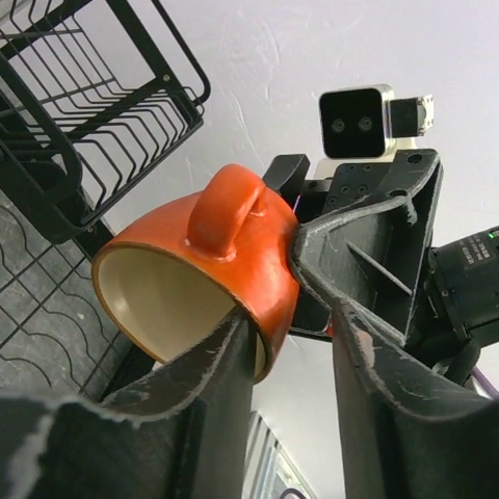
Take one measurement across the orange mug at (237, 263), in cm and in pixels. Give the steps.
Real size ≈ 7.1 cm
Opposite edges: (143, 348), (293, 214)
Size in the image = sqrt((293 - 143)^2 + (348 - 214)^2) = 201 px
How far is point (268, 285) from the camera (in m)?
0.132
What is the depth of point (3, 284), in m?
0.431
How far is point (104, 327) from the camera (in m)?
0.526
